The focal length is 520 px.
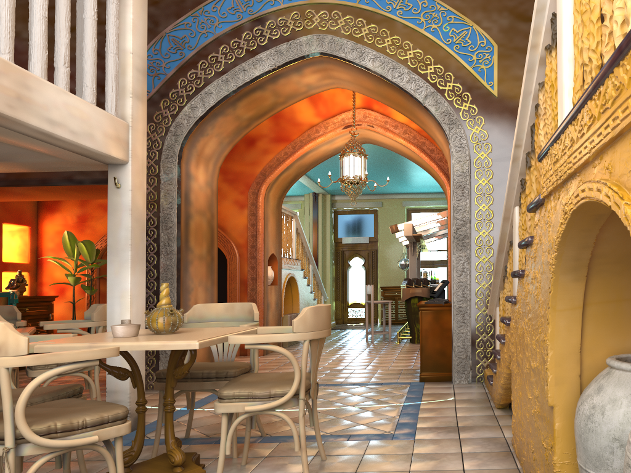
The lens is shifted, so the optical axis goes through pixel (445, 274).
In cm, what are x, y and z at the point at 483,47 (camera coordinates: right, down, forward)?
(50, -301, 698)

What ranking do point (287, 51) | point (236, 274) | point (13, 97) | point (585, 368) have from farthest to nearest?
point (236, 274) > point (287, 51) > point (13, 97) > point (585, 368)

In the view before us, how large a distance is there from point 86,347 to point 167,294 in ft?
2.01

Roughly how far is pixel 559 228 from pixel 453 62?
5.39m

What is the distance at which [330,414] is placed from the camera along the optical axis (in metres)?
5.33

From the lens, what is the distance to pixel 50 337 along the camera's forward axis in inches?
141

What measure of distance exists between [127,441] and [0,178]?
4.86 metres

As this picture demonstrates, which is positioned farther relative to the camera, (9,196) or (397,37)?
(9,196)

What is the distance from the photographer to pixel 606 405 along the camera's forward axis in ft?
7.11

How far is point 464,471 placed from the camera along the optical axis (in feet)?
12.0

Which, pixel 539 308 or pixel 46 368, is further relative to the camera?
pixel 46 368

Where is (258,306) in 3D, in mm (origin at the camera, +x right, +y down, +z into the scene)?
(-3497, 618, 10031)

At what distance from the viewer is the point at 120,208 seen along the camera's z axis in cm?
481

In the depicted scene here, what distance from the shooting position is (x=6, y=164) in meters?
4.72

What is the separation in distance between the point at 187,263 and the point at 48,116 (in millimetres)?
3461

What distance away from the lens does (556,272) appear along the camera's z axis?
2.45 meters

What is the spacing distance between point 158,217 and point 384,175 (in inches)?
333

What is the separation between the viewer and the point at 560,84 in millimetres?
2626

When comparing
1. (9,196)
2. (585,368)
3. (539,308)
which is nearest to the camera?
(585,368)

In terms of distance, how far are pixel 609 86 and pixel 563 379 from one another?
1460 millimetres

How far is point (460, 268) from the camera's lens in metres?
6.82

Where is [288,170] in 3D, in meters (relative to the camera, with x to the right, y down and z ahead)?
(-3.11, -2.06, 10.50)

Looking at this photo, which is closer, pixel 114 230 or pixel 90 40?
pixel 90 40
